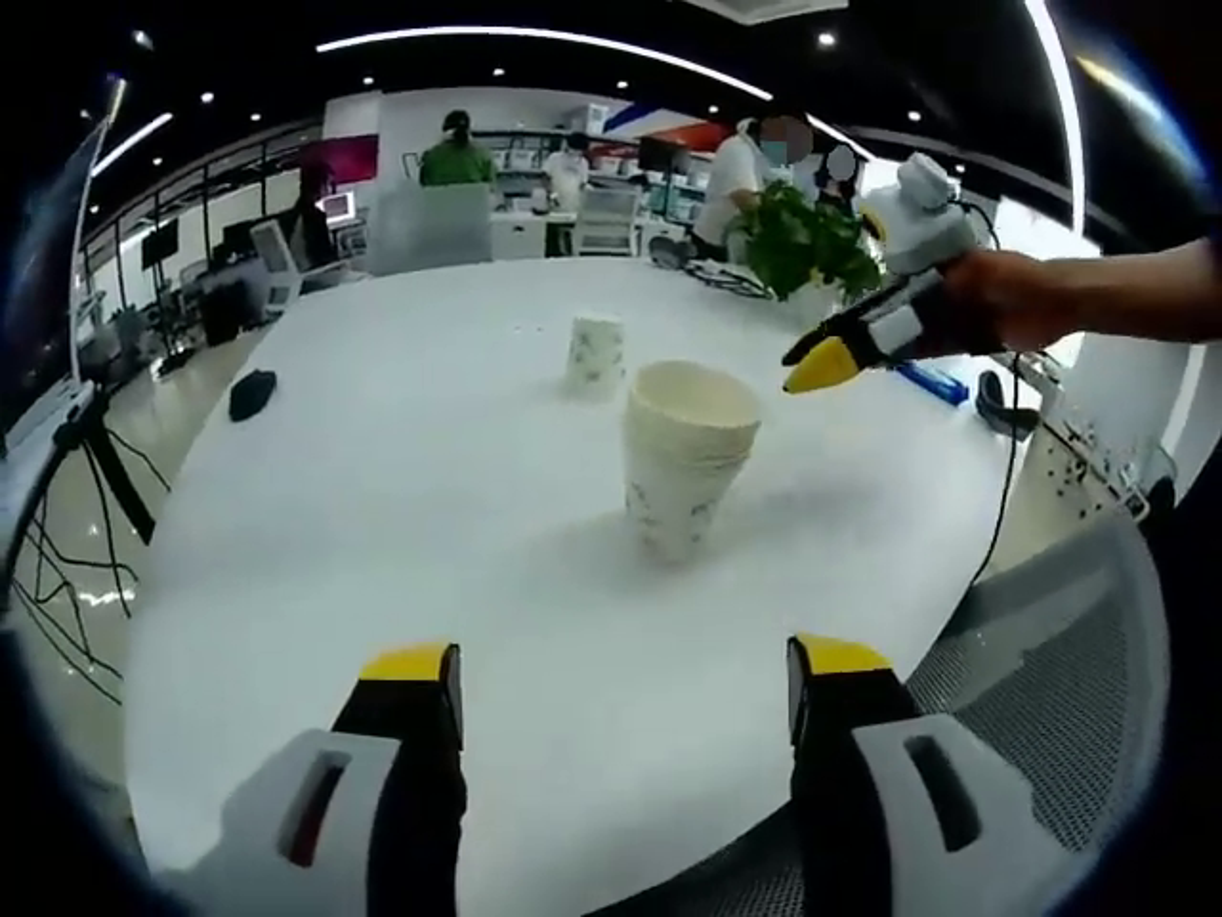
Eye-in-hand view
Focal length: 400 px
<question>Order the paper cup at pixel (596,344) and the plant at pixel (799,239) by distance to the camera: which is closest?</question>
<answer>the paper cup</answer>
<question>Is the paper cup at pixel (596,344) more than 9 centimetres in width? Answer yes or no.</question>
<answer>no</answer>
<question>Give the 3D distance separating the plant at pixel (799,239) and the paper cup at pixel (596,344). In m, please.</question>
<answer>about 0.52 metres</answer>
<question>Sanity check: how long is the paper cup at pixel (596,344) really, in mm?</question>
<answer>about 83 millimetres</answer>
